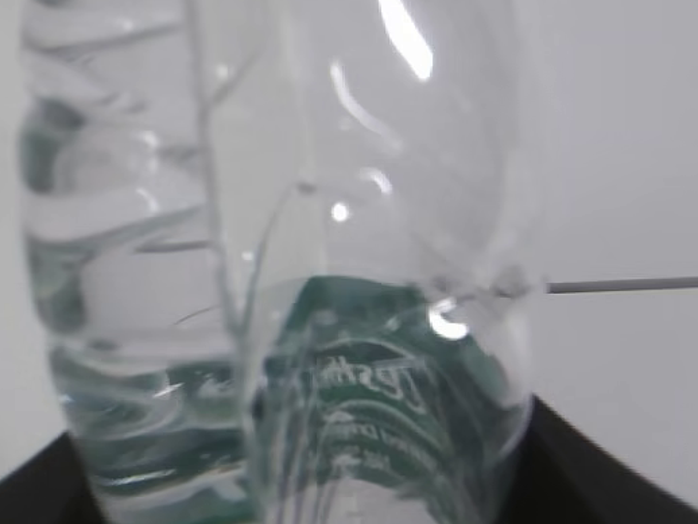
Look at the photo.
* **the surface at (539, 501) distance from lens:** 8.3 centimetres
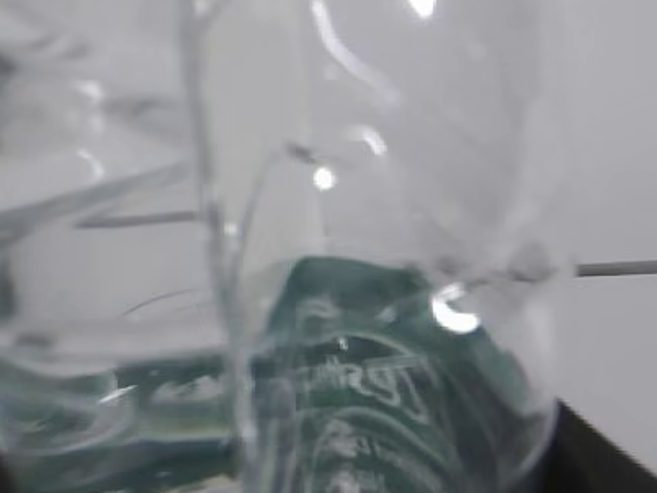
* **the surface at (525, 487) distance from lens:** 9.5 centimetres
